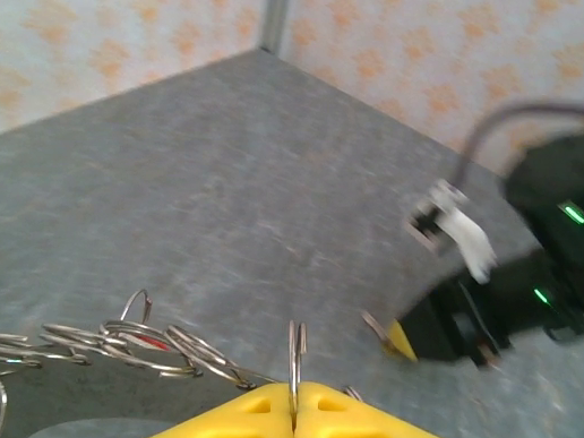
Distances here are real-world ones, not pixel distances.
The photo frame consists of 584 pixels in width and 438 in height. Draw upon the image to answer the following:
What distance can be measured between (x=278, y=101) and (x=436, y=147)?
0.821 feet

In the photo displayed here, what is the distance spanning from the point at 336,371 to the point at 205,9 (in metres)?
0.59

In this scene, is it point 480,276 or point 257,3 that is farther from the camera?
point 257,3

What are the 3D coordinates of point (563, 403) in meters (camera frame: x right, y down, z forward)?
(0.245, 0.167, 0.393)

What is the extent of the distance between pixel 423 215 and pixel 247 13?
600mm

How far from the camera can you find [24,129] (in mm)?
516

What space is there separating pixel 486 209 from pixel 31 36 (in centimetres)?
59.0

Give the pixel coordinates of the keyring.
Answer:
(295, 359)

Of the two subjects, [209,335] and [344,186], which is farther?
[344,186]

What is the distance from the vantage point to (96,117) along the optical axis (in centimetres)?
56.5

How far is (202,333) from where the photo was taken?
1.216 feet

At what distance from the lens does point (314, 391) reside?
0.08 metres

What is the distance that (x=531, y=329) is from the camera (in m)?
0.31

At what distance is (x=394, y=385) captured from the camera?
37.2 centimetres

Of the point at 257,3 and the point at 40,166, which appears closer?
the point at 40,166

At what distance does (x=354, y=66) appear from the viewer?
0.80 m

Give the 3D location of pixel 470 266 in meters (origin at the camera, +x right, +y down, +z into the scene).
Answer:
(0.132, 0.035, 0.328)

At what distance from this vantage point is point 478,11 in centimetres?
65.1
